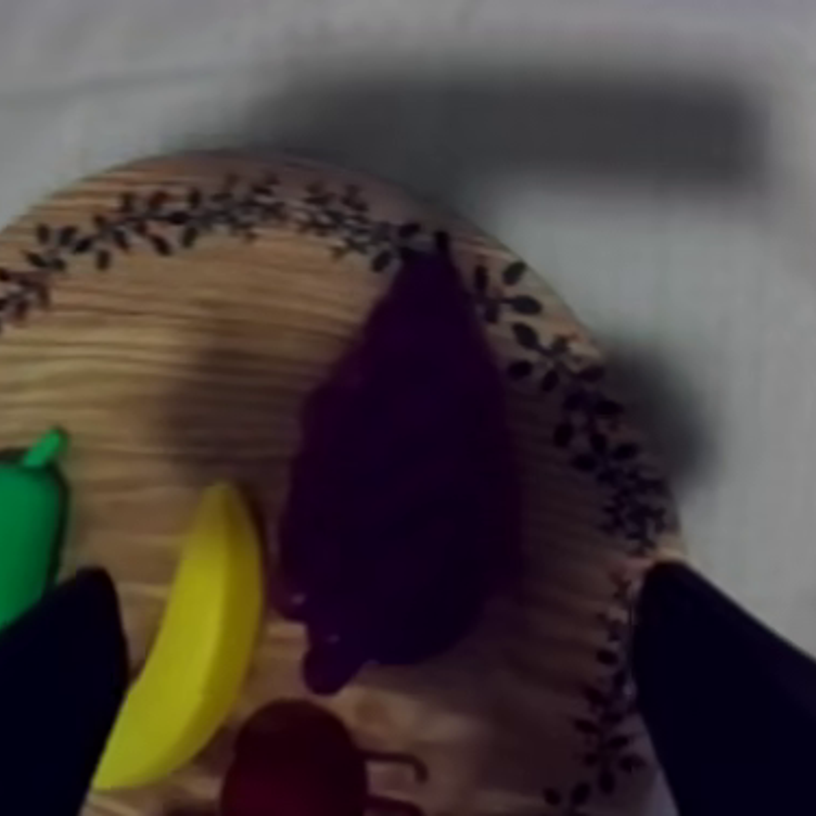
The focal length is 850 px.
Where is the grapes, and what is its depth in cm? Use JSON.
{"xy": [398, 478], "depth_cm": 21.4}
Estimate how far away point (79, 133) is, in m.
0.270
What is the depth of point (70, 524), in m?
0.283
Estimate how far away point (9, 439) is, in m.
0.282
